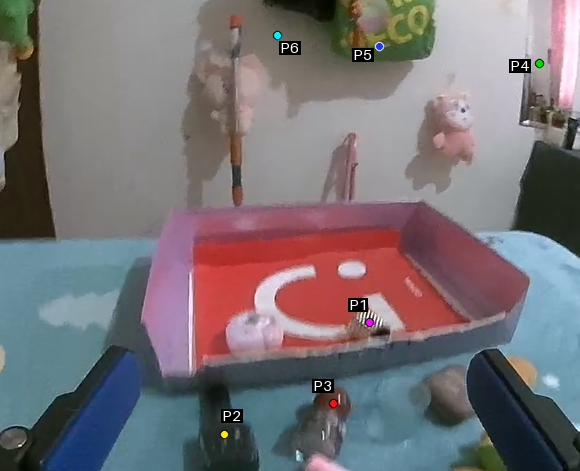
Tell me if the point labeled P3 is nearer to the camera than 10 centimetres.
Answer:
no
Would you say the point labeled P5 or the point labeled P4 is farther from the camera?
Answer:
point labeled P4
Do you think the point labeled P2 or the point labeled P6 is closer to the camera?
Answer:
point labeled P2
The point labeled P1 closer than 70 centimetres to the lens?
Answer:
yes
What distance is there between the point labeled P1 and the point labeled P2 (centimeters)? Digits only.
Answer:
16.9
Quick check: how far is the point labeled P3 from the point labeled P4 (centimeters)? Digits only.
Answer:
161.9
